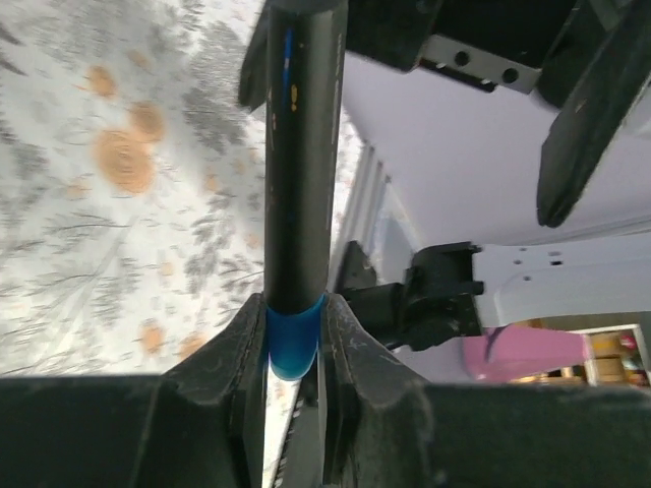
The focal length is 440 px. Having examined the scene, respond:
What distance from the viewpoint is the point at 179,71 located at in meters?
0.355

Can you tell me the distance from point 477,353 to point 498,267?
493mm

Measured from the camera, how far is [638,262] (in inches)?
13.91

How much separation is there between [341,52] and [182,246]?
0.256 meters

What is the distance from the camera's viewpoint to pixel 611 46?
0.124 meters

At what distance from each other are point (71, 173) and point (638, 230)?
30.19 inches

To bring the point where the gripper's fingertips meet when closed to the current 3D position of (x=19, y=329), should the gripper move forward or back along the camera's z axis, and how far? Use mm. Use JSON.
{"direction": "forward", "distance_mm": 60}

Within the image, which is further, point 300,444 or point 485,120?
point 485,120

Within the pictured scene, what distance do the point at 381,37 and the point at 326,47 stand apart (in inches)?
4.37

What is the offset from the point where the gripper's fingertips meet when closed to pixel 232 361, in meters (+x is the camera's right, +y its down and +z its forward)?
(-0.009, 0.003, -0.064)

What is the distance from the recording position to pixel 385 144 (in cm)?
69.7

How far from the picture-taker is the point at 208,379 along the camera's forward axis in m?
0.074

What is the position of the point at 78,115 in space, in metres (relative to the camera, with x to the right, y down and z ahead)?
(-0.154, -0.080, 0.265)

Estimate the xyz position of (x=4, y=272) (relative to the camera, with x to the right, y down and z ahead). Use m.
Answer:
(-0.160, 0.014, 0.208)

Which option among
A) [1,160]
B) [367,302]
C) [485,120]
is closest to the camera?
[1,160]

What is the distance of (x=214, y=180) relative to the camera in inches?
14.15

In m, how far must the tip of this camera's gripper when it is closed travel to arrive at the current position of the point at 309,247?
0.046

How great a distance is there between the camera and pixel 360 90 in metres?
0.641

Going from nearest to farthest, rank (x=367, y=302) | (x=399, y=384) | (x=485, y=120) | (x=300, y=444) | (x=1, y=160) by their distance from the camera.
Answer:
(x=399, y=384), (x=1, y=160), (x=300, y=444), (x=367, y=302), (x=485, y=120)

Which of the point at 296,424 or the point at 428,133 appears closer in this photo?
the point at 296,424

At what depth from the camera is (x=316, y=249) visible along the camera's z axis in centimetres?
10.9

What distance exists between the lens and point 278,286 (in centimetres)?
11.3

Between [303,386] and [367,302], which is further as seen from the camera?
[367,302]

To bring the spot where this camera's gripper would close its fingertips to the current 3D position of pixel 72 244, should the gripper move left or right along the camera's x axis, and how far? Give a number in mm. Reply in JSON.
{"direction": "left", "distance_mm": 136}

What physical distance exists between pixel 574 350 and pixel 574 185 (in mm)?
795

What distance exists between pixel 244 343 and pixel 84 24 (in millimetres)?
291

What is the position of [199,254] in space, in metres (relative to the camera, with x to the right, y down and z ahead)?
(-0.095, 0.008, 0.326)
